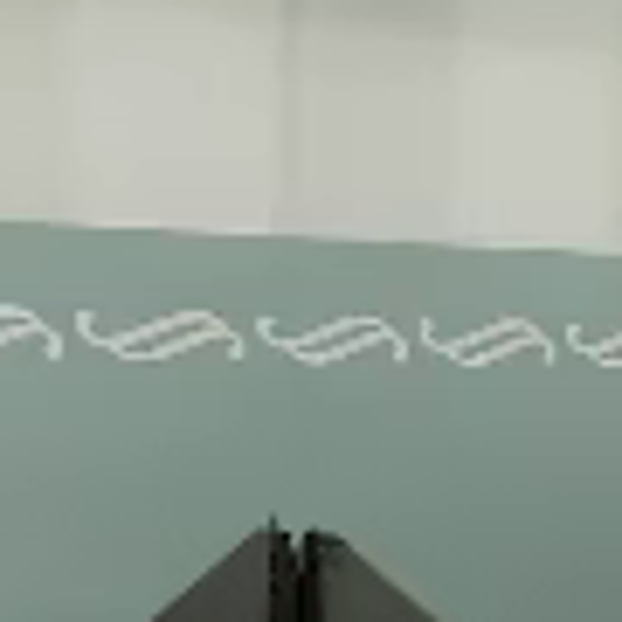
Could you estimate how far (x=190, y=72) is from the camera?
28.8 centimetres

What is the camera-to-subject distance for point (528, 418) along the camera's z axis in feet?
1.071

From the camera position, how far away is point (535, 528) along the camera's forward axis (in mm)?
328

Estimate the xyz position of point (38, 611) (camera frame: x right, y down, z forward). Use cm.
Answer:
(-4.6, 5.1, 28.0)

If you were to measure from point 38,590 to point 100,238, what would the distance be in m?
0.061

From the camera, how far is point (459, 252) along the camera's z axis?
1.038ft

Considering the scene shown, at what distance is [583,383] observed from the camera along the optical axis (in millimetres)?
332

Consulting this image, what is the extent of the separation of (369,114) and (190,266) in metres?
0.045

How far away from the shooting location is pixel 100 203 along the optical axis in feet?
0.925

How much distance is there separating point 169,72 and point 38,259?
40mm

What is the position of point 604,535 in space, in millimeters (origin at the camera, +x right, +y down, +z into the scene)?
(60, 46, 337)

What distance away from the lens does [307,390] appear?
0.303 m

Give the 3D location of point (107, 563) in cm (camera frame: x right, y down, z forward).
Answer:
(-3.5, 4.4, 28.6)

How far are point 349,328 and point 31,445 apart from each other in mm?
64

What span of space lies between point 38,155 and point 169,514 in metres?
0.066

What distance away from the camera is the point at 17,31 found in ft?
0.897

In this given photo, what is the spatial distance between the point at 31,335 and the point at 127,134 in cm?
3.8

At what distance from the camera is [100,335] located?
0.283 meters
